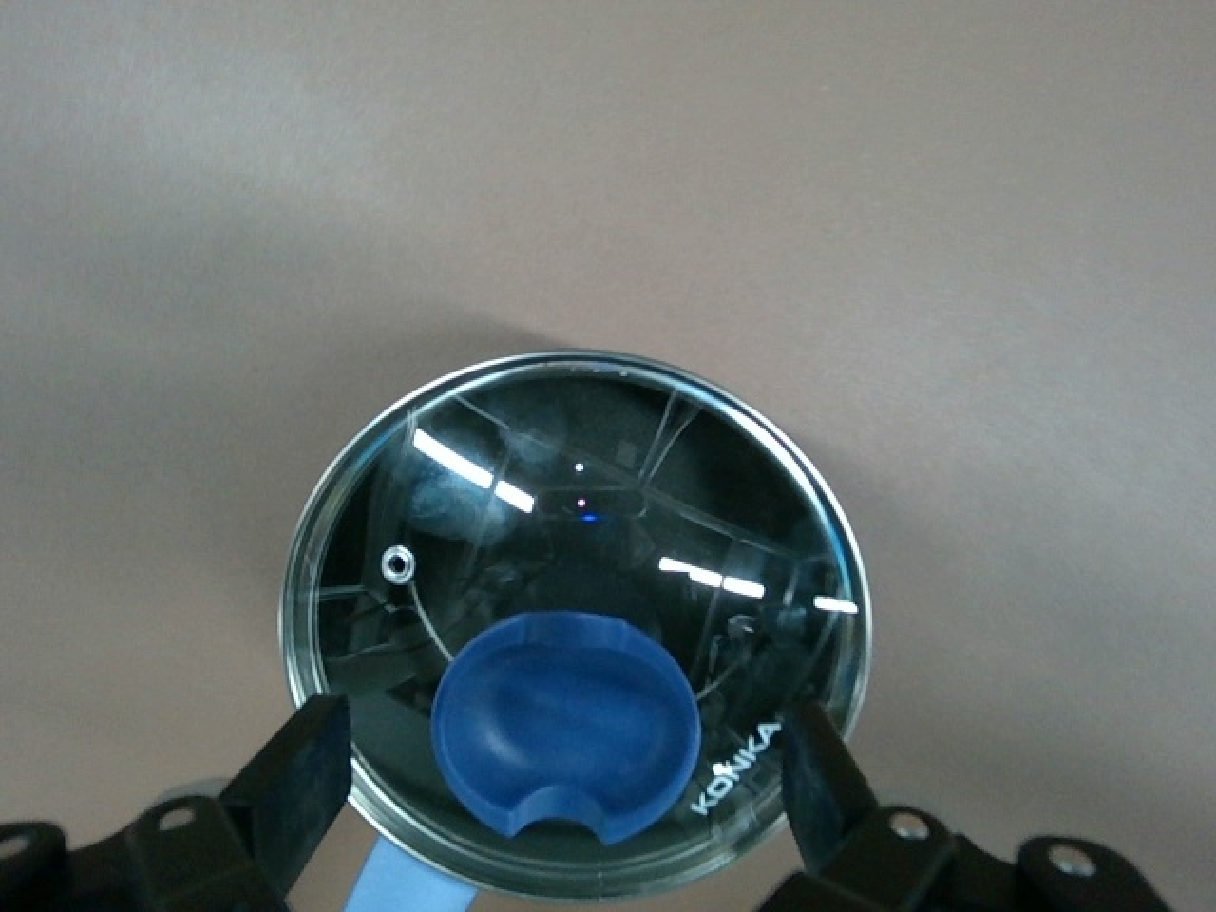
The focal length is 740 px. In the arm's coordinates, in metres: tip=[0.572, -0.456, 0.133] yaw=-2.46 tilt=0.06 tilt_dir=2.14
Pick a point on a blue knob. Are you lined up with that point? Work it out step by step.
Blue knob: at (561, 707)
Spot straight below the gripper: (569, 729)
Gap right in the image ≈ -0.002 m
Gap up in the image ≈ 0.005 m
Image right, in the arm's axes = (cos(yaw), sin(yaw)) = (cos(-2.46), sin(-2.46)) = (-0.777, -0.630)
Image up, in the arm's axes = (-sin(yaw), cos(yaw)) = (0.630, -0.777)
Move = gap right × image right + gap up × image up = -0.002 × (-0.777, -0.630) + 0.005 × (0.630, -0.777) = (0.005, -0.003) m
Goal = tip + move = (0.572, -0.456) + (0.005, -0.003) = (0.577, -0.459) m
Distance to move = √(0.005² + (-0.003)²) = 0.006 m
Lined up (within 0.02 m)? 0.006 < 0.02, so yes
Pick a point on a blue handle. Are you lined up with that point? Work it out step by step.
Blue handle: at (396, 886)
Spot straight below the gripper: (569, 729)
Gap right in the image ≈ -0.062 m
Gap up in the image ≈ -0.083 m
Image right, in the arm's axes = (cos(yaw), sin(yaw)) = (cos(-2.46), sin(-2.46)) = (-0.777, -0.630)
Image up, in the arm's axes = (-sin(yaw), cos(yaw)) = (0.630, -0.777)
Move = gap right × image right + gap up × image up = -0.062 × (-0.777, -0.630) + (-0.083) × (0.630, -0.777) = (-0.004, 0.104) m
Goal = tip + move = (0.572, -0.456) + (-0.004, 0.104) = (0.568, -0.352) m
Distance to move = √((-0.004)² + 0.104²) = 0.104 m
Lined up (within 0.02 m)? 0.104 ≥ 0.02, so no
